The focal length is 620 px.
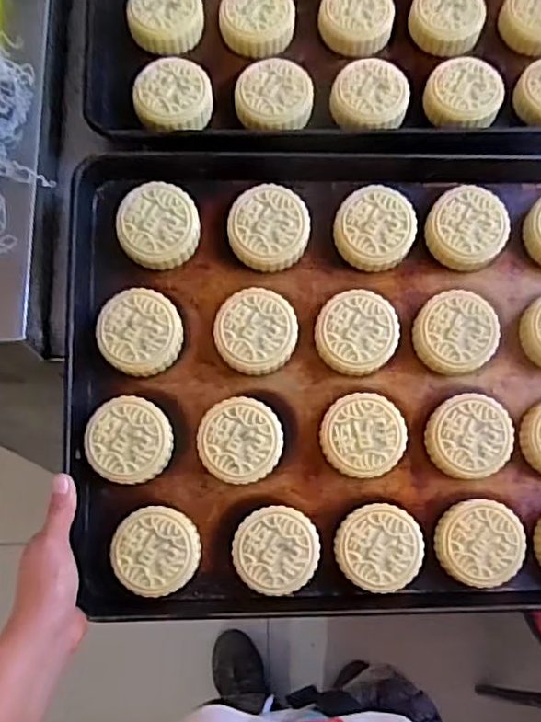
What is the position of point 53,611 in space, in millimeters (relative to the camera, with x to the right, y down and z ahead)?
(-152, 178, 425)

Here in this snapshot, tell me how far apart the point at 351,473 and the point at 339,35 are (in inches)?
16.63

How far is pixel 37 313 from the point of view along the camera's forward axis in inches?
21.24

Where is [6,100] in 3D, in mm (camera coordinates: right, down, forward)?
(-225, -218, 572)

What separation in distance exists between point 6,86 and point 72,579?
1.381 ft

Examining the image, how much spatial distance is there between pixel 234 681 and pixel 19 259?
0.946m

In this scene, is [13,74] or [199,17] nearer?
[13,74]

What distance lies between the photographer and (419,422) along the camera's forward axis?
0.542m

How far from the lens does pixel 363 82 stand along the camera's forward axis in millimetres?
606

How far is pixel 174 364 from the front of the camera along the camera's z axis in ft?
1.828

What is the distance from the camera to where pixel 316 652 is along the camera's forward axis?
1.231 m

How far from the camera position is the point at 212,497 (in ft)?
1.735

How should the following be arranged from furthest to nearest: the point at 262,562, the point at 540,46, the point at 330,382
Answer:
1. the point at 540,46
2. the point at 330,382
3. the point at 262,562

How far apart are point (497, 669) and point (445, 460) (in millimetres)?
967

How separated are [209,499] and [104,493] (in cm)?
8.8

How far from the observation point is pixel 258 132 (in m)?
0.610

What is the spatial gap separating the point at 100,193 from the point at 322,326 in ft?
0.776

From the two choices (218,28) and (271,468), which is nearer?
(271,468)

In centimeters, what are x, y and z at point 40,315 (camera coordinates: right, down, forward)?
(-19.7, -3.5, 55.2)

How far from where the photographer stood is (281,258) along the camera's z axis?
56.2 cm

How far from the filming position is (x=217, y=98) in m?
0.629

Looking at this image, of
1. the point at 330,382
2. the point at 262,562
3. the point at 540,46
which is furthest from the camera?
the point at 540,46

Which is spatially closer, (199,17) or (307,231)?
(307,231)
